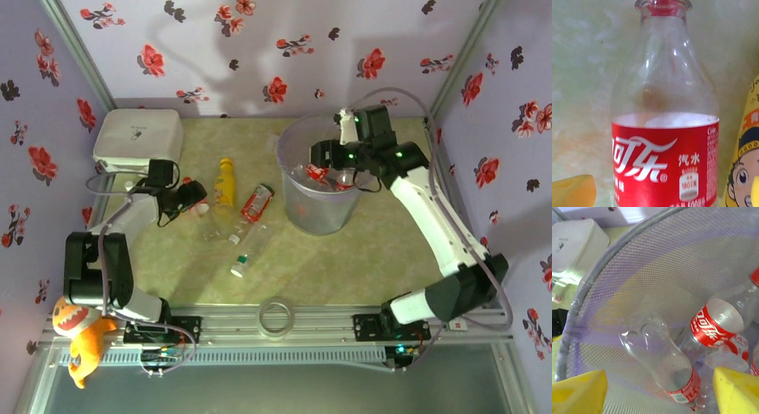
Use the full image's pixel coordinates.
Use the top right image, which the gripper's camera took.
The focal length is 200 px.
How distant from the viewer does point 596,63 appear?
0.455 ft

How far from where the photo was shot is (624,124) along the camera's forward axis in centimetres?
10.0

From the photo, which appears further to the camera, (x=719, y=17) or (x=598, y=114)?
(x=719, y=17)

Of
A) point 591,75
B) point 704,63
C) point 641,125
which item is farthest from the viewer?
point 704,63

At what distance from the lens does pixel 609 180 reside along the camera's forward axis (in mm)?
145

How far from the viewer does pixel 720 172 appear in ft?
0.573

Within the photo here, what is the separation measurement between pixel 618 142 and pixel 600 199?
6.5 centimetres

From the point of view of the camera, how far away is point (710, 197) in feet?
0.342

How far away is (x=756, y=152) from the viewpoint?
0.128 metres

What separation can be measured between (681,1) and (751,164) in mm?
109

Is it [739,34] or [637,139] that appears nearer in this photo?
[637,139]

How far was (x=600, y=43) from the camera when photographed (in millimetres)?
139

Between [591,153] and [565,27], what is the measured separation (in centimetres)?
8.2

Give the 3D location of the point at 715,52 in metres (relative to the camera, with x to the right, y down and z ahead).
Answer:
(0.050, -0.042, 0.167)

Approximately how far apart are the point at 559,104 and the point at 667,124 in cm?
7.7

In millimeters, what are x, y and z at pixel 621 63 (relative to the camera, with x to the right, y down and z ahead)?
(-23, -27, 144)

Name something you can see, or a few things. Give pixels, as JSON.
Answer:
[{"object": "clear plastic bottle", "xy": [663, 141]}]

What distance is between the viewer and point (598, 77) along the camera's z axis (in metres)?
0.139
